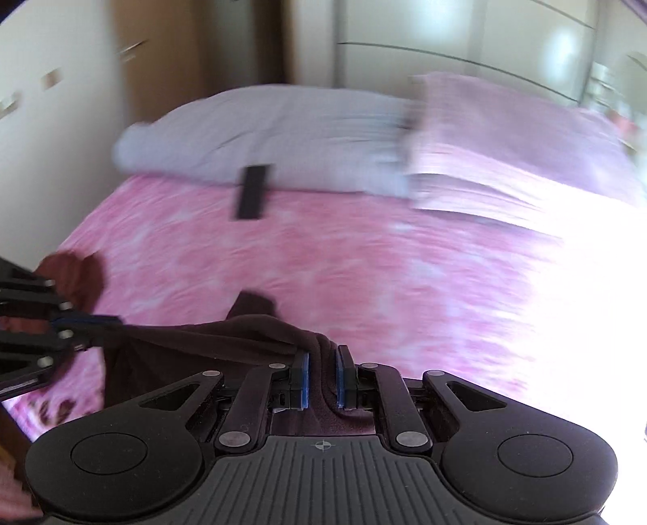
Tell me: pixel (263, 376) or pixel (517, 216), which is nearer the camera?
pixel (263, 376)
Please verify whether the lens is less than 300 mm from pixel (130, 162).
no
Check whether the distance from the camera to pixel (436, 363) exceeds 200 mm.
yes
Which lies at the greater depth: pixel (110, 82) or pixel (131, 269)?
pixel (110, 82)
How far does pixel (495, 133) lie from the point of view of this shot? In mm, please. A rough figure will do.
roughly 552 mm
